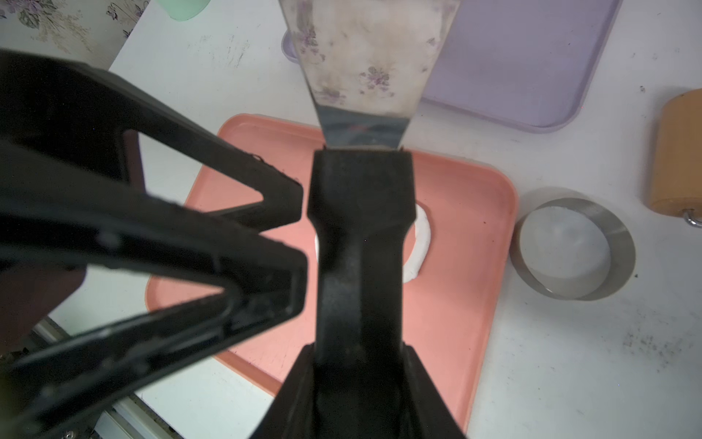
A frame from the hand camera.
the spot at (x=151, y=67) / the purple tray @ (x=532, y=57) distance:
60.4 cm
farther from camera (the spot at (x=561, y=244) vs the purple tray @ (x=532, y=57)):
the purple tray @ (x=532, y=57)
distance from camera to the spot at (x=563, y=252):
22.6 cm
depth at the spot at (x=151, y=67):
45.0 cm
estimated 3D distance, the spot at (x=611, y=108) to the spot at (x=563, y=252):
15.2 cm
